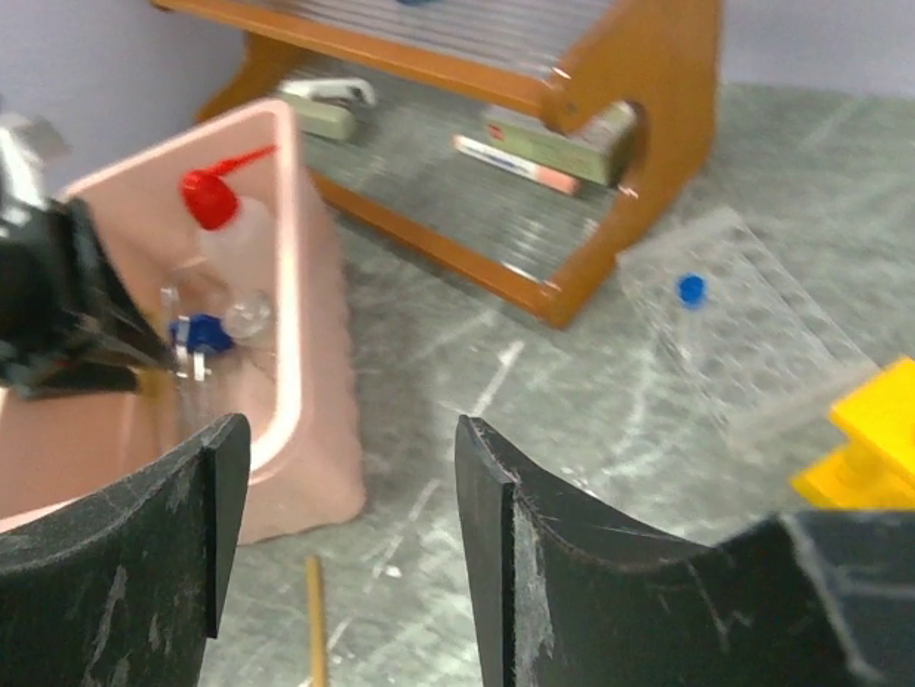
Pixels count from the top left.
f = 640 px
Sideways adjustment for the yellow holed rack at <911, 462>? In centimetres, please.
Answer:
About 21.3 centimetres right.
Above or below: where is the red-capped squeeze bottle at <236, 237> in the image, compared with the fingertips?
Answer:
The red-capped squeeze bottle at <236, 237> appears above the fingertips in the image.
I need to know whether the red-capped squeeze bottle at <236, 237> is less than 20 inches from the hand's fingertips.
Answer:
yes
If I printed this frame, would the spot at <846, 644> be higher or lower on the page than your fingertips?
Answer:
In the frame, the spot at <846, 644> appears lower than the fingertips.
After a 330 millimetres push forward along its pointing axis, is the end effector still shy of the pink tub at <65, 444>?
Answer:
no
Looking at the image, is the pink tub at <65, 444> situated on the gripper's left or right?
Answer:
Confirmed: left.
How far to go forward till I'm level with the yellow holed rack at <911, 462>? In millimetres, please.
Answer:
The yellow holed rack at <911, 462> is 45 millimetres ahead.
